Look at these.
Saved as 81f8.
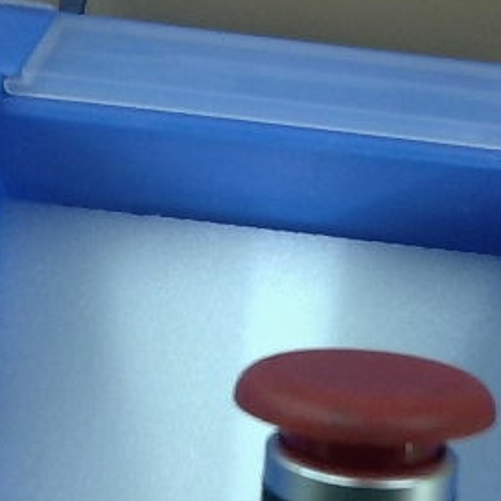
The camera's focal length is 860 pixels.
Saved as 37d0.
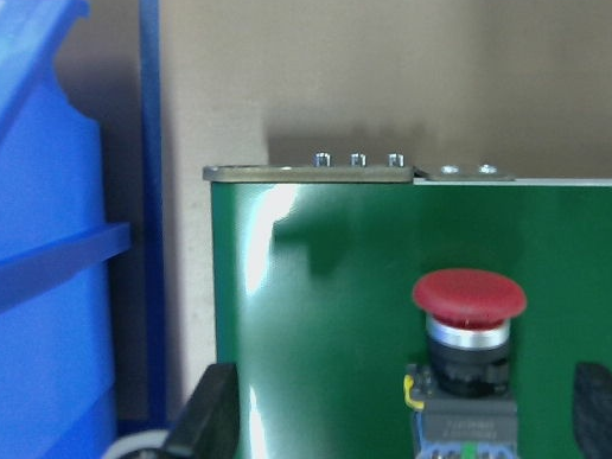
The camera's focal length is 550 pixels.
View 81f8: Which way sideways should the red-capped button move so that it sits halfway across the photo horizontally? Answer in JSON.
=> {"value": "left"}
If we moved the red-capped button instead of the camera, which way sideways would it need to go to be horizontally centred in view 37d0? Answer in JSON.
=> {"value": "left"}
